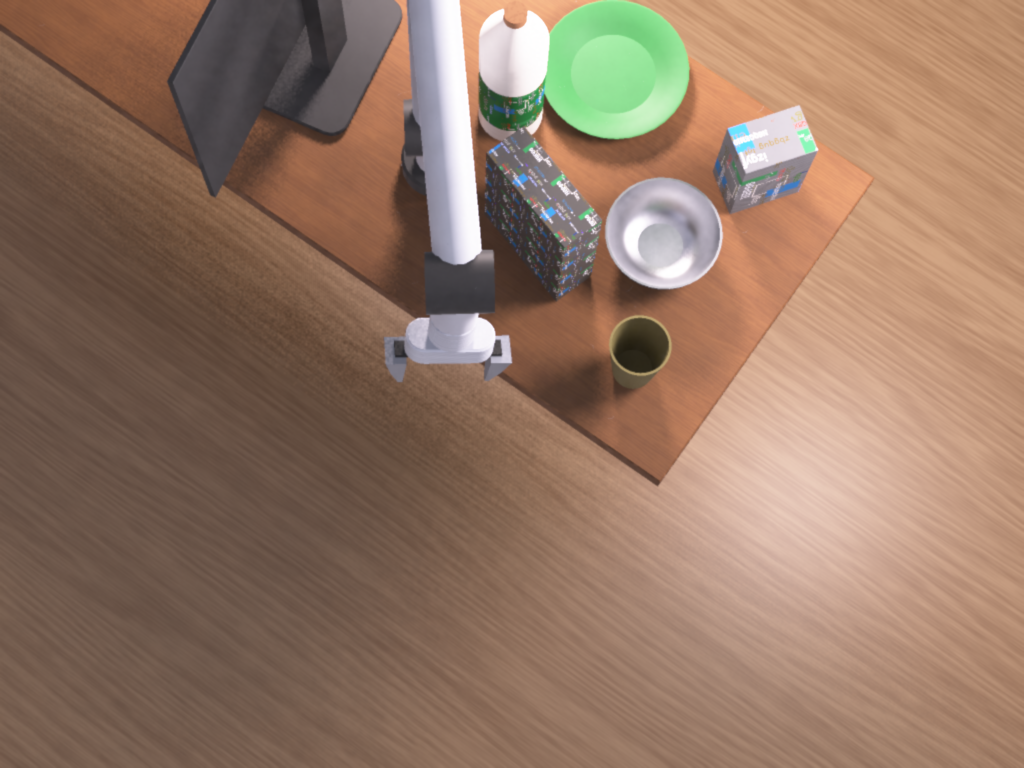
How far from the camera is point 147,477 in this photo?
3.241m

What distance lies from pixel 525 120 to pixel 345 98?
0.257m

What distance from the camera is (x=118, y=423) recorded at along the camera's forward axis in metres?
3.264

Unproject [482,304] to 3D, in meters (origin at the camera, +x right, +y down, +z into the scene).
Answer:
(-0.034, -0.091, 2.173)

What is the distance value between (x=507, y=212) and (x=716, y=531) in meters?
0.986

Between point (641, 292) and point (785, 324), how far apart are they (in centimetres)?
84.9

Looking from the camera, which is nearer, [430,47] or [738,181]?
[430,47]

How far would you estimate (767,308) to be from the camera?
254.2 cm

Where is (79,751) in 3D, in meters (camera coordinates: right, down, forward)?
(-0.713, 0.606, 3.122)

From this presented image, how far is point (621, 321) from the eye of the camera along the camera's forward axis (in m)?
2.415

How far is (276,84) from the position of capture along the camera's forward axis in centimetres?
259.8

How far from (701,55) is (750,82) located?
0.103 m

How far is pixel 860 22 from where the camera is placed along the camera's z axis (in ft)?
11.434

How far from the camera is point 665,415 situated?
2.501 meters

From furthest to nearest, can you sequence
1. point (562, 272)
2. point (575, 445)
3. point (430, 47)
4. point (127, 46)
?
1. point (575, 445)
2. point (127, 46)
3. point (562, 272)
4. point (430, 47)

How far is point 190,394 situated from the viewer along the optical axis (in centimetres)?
328.0

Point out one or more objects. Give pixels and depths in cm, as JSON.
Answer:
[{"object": "box", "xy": [540, 213], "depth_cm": 233.0}]

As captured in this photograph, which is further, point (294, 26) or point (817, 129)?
point (817, 129)
